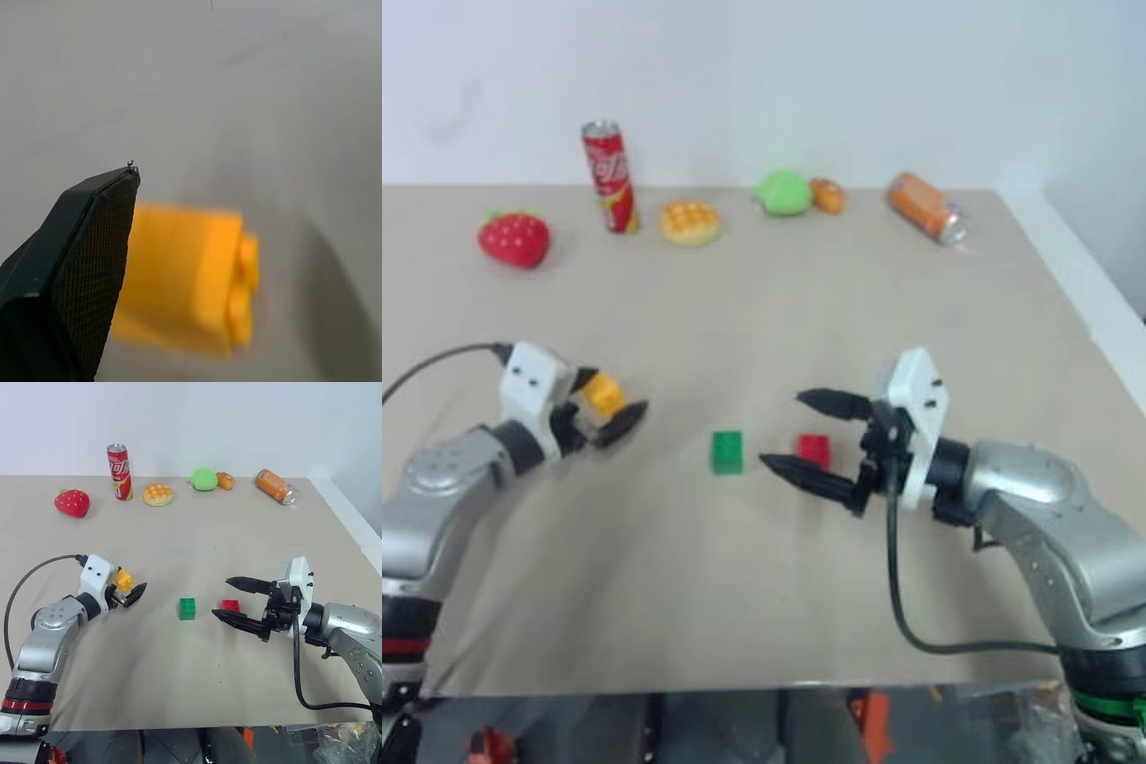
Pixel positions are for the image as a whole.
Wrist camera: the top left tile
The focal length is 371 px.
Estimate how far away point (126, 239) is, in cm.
8.9
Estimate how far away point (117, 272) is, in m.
0.082
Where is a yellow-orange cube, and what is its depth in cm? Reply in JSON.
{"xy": [189, 274], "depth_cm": 10.3}
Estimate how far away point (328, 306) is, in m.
0.127
